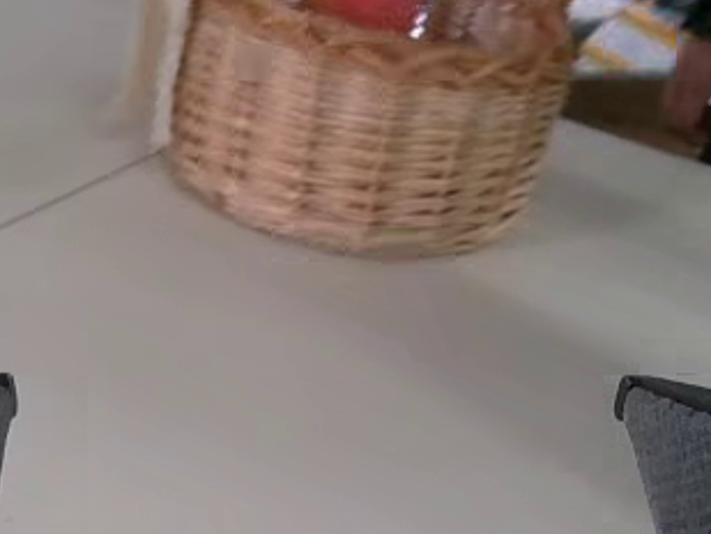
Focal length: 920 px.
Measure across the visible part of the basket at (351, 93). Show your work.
Physical span ≈ 18.2 cm
Edges: (182, 53), (546, 141)
Apparent span = √((546 - 182)² + (141 - 53)²) = 374 px
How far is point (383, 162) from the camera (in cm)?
40.3
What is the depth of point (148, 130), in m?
0.505
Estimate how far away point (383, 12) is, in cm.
48.1
